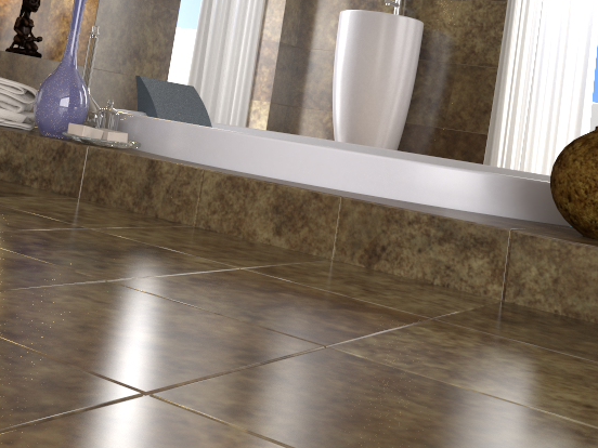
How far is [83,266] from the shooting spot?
1.36 meters

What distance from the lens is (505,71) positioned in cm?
490

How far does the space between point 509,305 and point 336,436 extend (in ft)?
3.01

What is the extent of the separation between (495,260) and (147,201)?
2.56 feet

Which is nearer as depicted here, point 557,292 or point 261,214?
point 557,292

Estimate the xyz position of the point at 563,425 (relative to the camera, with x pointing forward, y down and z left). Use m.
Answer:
(0.98, 0.19, -0.25)

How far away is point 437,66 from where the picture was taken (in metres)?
5.14

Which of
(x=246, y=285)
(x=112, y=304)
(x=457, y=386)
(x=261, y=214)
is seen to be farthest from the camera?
(x=261, y=214)

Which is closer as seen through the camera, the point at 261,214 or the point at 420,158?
the point at 261,214

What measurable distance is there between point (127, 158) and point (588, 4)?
332cm

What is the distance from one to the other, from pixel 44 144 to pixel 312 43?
345 cm

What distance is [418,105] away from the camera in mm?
5199

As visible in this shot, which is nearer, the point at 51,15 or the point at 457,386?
the point at 457,386

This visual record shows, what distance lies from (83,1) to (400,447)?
1755mm

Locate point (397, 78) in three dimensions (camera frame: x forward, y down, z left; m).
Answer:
(4.90, -0.75, -0.52)

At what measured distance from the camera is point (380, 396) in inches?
38.1

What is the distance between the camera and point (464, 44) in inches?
199

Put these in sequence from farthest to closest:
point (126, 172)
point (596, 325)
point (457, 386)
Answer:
point (126, 172) → point (596, 325) → point (457, 386)

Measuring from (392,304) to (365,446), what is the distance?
0.69m

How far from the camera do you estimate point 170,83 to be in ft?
10.9

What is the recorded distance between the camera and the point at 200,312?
3.94ft

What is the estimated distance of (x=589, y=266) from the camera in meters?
1.65

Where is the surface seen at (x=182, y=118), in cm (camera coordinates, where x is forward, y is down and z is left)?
(328, -36, 41)
